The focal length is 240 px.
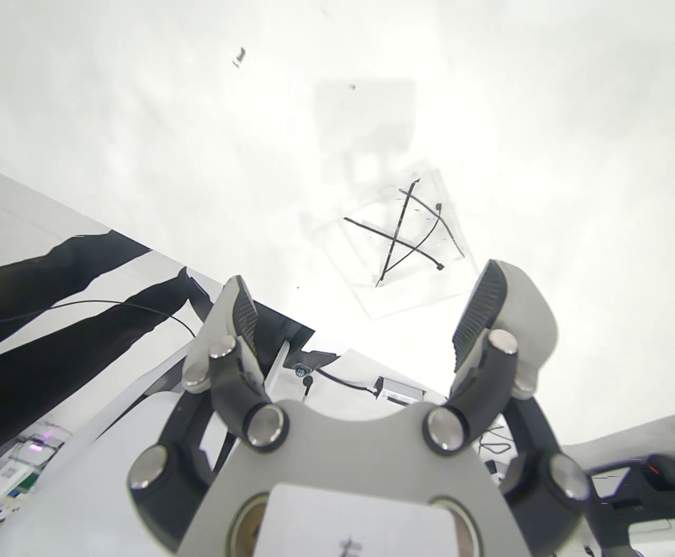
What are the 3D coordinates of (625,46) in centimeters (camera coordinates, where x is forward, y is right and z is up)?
(12.3, 14.2, 11.3)

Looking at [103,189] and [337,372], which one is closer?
[103,189]

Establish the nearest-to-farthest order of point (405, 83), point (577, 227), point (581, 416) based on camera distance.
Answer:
point (405, 83) → point (577, 227) → point (581, 416)

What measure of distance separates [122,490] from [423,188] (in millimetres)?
476

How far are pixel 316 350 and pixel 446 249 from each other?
0.71 meters

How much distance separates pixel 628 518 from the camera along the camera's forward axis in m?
1.27

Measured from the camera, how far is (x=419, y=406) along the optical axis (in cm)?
6.2

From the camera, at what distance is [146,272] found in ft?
4.10

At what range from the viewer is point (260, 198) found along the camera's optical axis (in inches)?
8.03

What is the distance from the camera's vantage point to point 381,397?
1375mm

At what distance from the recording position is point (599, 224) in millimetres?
169

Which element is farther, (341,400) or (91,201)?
(341,400)

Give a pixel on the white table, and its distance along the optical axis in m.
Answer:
(159, 132), 0.189 m

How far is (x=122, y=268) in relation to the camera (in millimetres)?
1271

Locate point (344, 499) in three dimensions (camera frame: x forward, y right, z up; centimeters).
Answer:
(4.5, -0.2, -4.6)

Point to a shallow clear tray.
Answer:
[412, 300]

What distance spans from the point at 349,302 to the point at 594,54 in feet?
0.79

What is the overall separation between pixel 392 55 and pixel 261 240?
0.579 ft

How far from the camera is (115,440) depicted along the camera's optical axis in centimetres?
30.7
